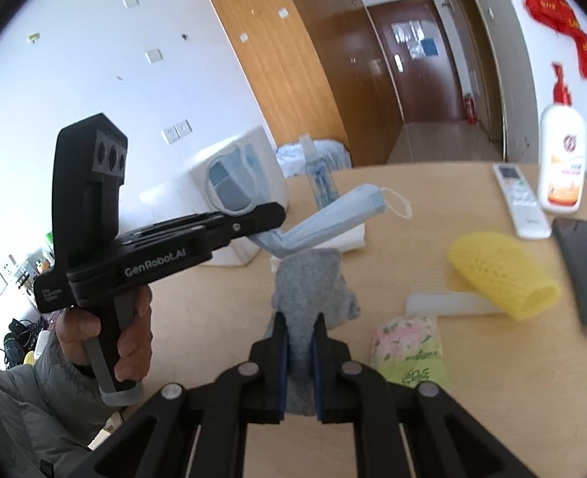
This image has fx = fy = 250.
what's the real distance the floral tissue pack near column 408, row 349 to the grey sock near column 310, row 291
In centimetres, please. About 10.8 centimetres.
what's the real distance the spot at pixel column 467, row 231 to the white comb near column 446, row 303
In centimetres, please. About 11.9 centimetres.
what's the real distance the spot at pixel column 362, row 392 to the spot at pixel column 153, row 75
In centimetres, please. About 157.4 centimetres.
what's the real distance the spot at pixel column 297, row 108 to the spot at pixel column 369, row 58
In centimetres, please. About 149.3 centimetres.
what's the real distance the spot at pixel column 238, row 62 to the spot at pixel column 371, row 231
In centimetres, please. About 182.6 centimetres.
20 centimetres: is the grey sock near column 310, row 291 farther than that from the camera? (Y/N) N
